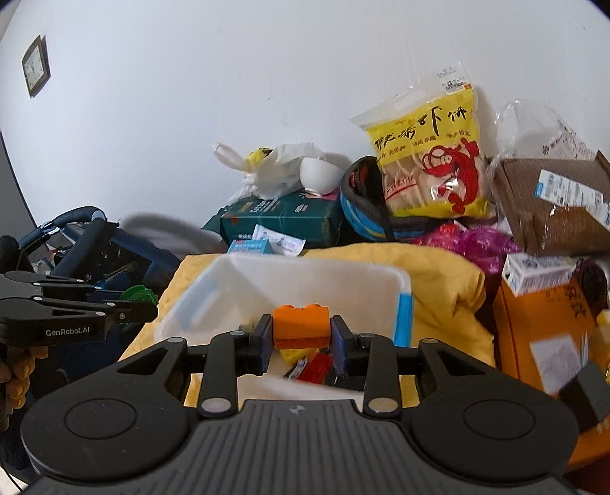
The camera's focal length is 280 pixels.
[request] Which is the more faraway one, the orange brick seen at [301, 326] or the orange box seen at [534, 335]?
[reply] The orange box
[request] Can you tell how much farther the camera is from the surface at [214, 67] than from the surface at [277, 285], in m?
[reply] 0.181 m
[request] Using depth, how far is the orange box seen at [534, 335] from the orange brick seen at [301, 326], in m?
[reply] 0.312 m
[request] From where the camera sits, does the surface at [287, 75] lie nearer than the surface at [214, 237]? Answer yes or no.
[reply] Yes
